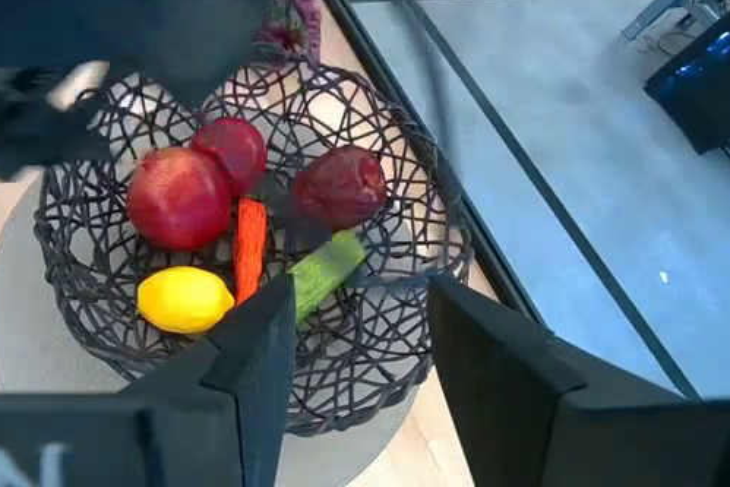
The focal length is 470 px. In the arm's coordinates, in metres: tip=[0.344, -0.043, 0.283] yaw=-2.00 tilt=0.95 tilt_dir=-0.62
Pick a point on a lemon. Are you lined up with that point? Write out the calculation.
Lemon: at (185, 297)
Going straight down, the gripper lands at: (220, 450)
Error right in the image ≈ -0.041 m
Error up in the image ≈ 0.095 m
Image right, in the arm's axes = (cos(yaw), sin(yaw)) = (cos(-2.00), sin(-2.00)) = (-0.416, -0.909)
Image up, in the arm's axes = (-sin(yaw), cos(yaw)) = (0.909, -0.416)
Move = error right × image right + error up × image up = -0.041 × (-0.416, -0.909) + 0.095 × (0.909, -0.416) = (0.103, -0.002) m
Target = tip + move = (0.344, -0.043) + (0.103, -0.002) = (0.447, -0.045) m
Length of the move = √(0.103² + (-0.002)²) = 0.103 m
Lined up (within 0.02 m)? 0.103 ≥ 0.02, so no
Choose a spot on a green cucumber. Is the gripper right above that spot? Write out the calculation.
Green cucumber: at (324, 271)
Going straight down, the gripper lands at: (220, 450)
Error right in the image ≈ 0.067 m
Error up in the image ≈ 0.132 m
Image right, in the arm's axes = (cos(yaw), sin(yaw)) = (cos(-2.00), sin(-2.00)) = (-0.416, -0.909)
Image up, in the arm's axes = (-sin(yaw), cos(yaw)) = (0.909, -0.416)
Move = error right × image right + error up × image up = 0.067 × (-0.416, -0.909) + 0.132 × (0.909, -0.416) = (0.092, -0.116) m
Target = tip + move = (0.344, -0.043) + (0.092, -0.116) = (0.436, -0.159) m
Length of the move = √(0.092² + (-0.116)²) = 0.148 m
Lined up (within 0.02 m)? 0.148 ≥ 0.02, so no
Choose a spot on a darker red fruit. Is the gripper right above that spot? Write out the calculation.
Darker red fruit: at (338, 182)
Going straight down, the gripper lands at: (220, 450)
Error right in the image ≈ 0.070 m
Error up in the image ≈ 0.199 m
Image right, in the arm's axes = (cos(yaw), sin(yaw)) = (cos(-2.00), sin(-2.00)) = (-0.416, -0.909)
Image up, in the arm's axes = (-sin(yaw), cos(yaw)) = (0.909, -0.416)
Move = error right × image right + error up × image up = 0.070 × (-0.416, -0.909) + 0.199 × (0.909, -0.416) = (0.152, -0.146) m
Target = tip + move = (0.344, -0.043) + (0.152, -0.146) = (0.496, -0.189) m
Length of the move = √(0.152² + (-0.146)²) = 0.211 m
Lined up (within 0.02 m)? 0.211 ≥ 0.02, so no
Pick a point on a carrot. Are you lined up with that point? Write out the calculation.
Carrot: at (250, 246)
Going straight down, the gripper lands at: (220, 450)
Error right in the image ≈ 0.005 m
Error up in the image ≈ 0.150 m
Image right, in the arm's axes = (cos(yaw), sin(yaw)) = (cos(-2.00), sin(-2.00)) = (-0.416, -0.909)
Image up, in the arm's axes = (-sin(yaw), cos(yaw)) = (0.909, -0.416)
Move = error right × image right + error up × image up = 0.005 × (-0.416, -0.909) + 0.150 × (0.909, -0.416) = (0.134, -0.067) m
Target = tip + move = (0.344, -0.043) + (0.134, -0.067) = (0.478, -0.110) m
Length of the move = √(0.134² + (-0.067)²) = 0.150 m
Lined up (within 0.02 m)? 0.150 ≥ 0.02, so no
